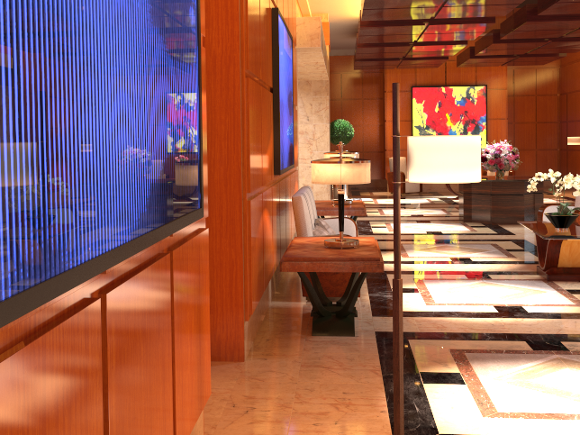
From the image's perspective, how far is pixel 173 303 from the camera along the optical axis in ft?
9.30

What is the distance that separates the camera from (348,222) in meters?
8.72

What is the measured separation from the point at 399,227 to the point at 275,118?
3.67 meters

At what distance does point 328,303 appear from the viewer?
21.2 ft

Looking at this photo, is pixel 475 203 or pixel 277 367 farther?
pixel 475 203

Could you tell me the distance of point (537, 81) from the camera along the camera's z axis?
930 inches

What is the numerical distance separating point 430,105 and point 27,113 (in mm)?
20933

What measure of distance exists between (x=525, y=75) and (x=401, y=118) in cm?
452

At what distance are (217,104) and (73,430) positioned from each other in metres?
3.51

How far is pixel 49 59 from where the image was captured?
147 cm

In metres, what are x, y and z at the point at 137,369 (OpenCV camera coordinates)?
(-0.44, 0.44, 2.33)

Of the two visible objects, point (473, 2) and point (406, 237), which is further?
point (406, 237)

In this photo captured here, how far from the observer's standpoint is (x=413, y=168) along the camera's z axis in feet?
10.9

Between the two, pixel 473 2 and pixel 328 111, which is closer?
pixel 473 2

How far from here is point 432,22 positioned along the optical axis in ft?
42.6

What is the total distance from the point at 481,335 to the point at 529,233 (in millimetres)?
6592

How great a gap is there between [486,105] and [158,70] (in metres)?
20.2

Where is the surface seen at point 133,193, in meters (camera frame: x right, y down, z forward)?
(-0.41, -0.06, 2.08)

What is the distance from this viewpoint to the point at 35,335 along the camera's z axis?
1587 mm

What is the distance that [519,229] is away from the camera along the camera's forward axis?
12.7 meters

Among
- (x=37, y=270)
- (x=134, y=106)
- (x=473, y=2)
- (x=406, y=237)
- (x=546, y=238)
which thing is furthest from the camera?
(x=406, y=237)

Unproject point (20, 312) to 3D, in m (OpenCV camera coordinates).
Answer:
(-0.45, 0.16, 1.33)

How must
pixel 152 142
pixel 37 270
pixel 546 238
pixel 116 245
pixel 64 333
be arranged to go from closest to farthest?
pixel 37 270, pixel 64 333, pixel 116 245, pixel 152 142, pixel 546 238
